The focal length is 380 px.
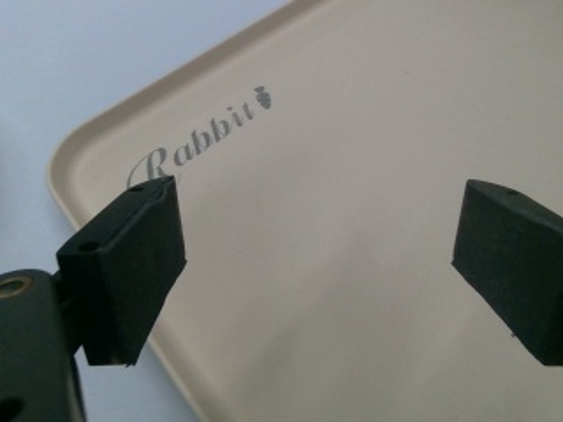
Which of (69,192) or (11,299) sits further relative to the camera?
(69,192)

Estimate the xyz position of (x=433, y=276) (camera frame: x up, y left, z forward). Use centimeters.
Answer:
(-2.9, -6.6, 16.4)

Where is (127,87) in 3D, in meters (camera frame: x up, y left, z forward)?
(0.081, 0.100, 0.252)

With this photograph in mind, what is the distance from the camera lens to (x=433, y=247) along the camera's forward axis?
171 mm

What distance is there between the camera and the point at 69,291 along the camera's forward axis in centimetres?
7.4

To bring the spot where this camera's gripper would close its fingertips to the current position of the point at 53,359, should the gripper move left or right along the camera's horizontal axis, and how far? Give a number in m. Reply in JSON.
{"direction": "left", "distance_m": 0.041}

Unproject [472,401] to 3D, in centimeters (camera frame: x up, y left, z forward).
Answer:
(-7.2, -7.2, 14.0)

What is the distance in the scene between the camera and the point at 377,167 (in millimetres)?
196

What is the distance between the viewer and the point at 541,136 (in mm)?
195

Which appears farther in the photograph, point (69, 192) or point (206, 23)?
point (206, 23)

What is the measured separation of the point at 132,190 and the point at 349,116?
14.7 centimetres

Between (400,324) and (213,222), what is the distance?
0.098m

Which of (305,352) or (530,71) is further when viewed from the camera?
(530,71)

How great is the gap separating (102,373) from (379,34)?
248mm

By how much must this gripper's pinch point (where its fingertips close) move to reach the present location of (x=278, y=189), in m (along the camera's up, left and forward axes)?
(0.007, 0.010, 0.088)

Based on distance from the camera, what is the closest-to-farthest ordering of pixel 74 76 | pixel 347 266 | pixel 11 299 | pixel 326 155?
pixel 11 299
pixel 347 266
pixel 326 155
pixel 74 76

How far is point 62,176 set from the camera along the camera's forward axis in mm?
208

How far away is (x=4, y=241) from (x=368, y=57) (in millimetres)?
231

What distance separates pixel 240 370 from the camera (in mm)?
154

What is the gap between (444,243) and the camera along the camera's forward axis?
17.1 cm

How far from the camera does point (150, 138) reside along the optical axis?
222mm

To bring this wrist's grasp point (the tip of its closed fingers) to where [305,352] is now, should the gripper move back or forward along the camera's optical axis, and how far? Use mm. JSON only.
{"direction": "forward", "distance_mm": 48}

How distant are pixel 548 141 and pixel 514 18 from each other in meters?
0.108

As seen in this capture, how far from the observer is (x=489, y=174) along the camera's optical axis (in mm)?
187

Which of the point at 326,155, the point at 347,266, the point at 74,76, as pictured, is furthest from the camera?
the point at 74,76

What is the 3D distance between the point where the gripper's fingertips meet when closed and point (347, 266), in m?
0.073

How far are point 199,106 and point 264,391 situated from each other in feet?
0.534
